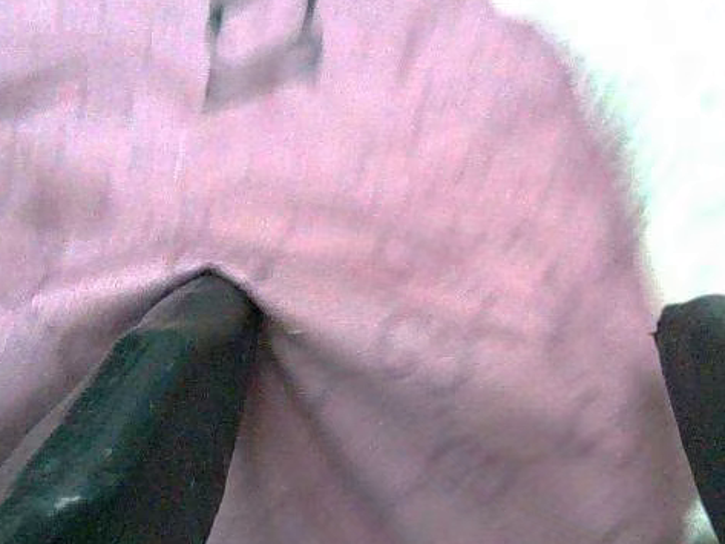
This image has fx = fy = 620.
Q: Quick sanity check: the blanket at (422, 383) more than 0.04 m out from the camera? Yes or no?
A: yes
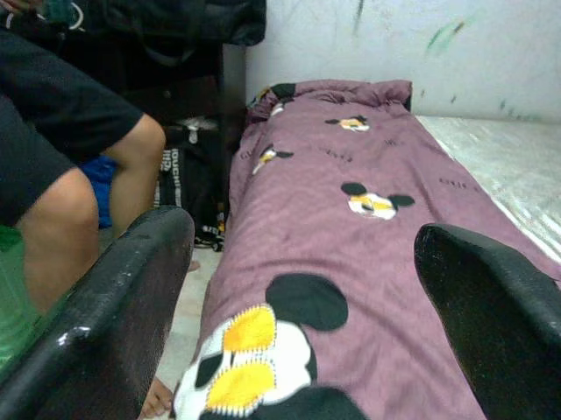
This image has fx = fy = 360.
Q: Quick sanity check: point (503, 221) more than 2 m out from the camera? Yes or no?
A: no
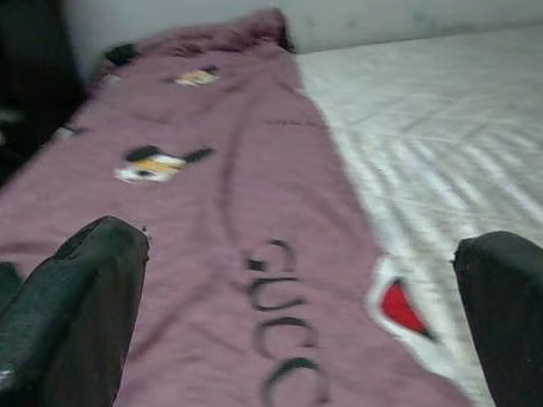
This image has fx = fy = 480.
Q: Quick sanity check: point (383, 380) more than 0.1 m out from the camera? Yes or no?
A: yes
